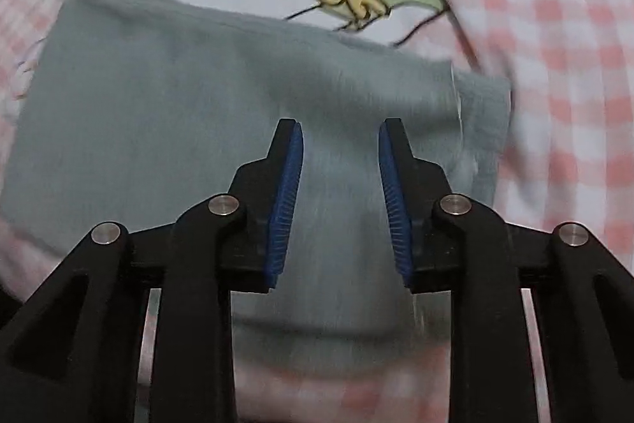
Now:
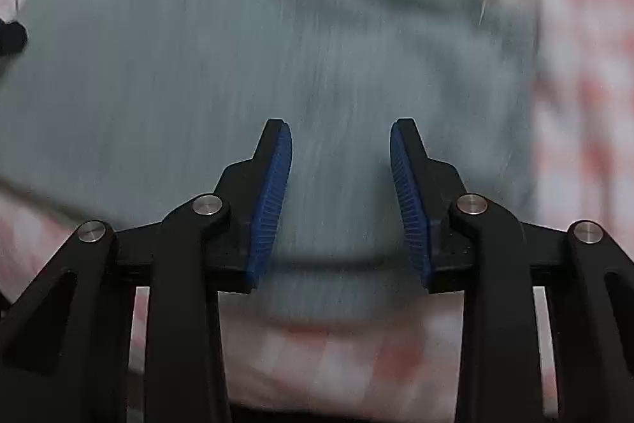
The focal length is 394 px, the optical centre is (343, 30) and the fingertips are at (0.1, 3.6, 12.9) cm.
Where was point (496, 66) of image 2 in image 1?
[466, 137]
